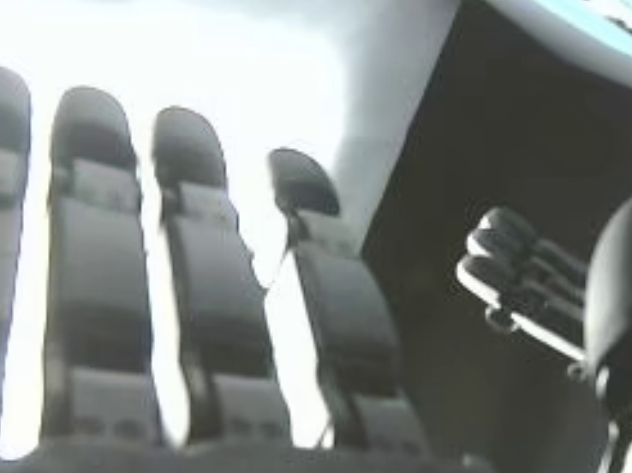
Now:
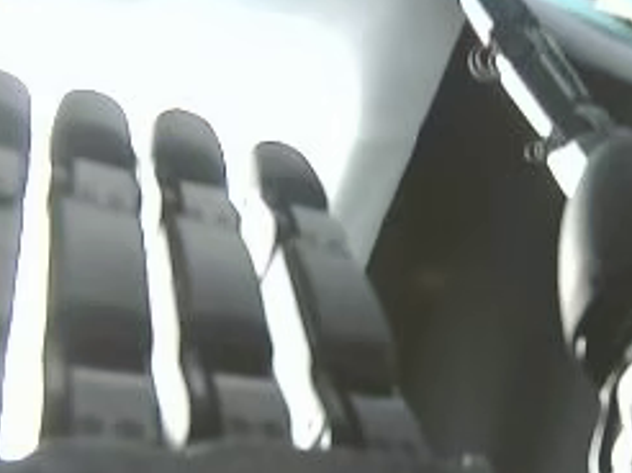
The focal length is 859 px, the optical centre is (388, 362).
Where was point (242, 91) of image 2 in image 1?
[232, 89]
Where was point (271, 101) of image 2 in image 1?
[260, 99]
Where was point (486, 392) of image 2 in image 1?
[475, 392]
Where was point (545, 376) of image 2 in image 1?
[543, 381]
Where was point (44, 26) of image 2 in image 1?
[31, 24]
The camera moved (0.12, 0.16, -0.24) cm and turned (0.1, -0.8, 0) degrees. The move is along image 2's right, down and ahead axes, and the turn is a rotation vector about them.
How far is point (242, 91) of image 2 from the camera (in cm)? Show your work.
Match in image 1: (232, 89)
Lens distortion: small
Without the rotation = (232, 89) rotated by (-0.1, 0.8, 0) degrees = (244, 91)
Parallax in x = 244 - 242 = 2 px, too small to triangulate
Depth ≈ 70.6 cm
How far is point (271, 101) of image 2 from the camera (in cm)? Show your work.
Match in image 1: (260, 99)
Lens distortion: small
Without the rotation = (260, 99) rotated by (-0.1, 0.8, 0) degrees = (272, 101)
Parallax in x = 272 - 271 = 1 px, too small to triangulate
Depth ≈ 73.6 cm
